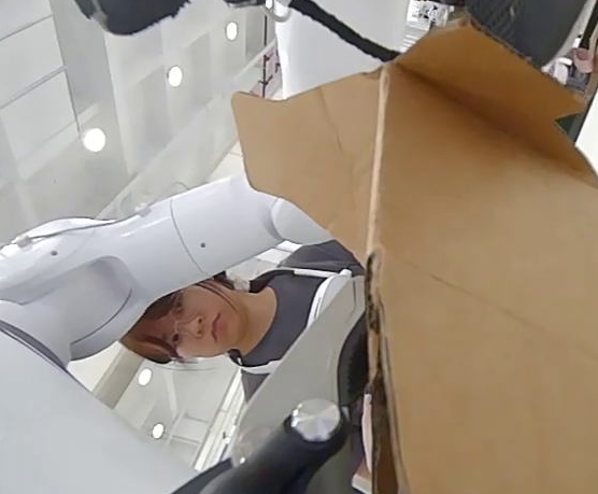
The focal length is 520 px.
Operator: how far apart the spot at pixel (x=100, y=111) and the spot at pixel (x=301, y=429)
Measure in centimetres.
Robot: 634.1 cm
Operator: I'd like the distance from the camera to the spot at pixel (x=178, y=355). Measure in centimetres.
Robot: 91.9 cm
Operator: Which one is deeper in the image, the spot at pixel (x=411, y=460) or the spot at pixel (x=100, y=111)?
Robot: the spot at pixel (x=100, y=111)
Operator: Distance of the spot at pixel (x=301, y=429) from the lens, in centimetres?
Robot: 8.0 cm
Operator: If I'm looking through this camera, how far away is the spot at pixel (x=16, y=363), in centimetres?
Robot: 42.0 cm
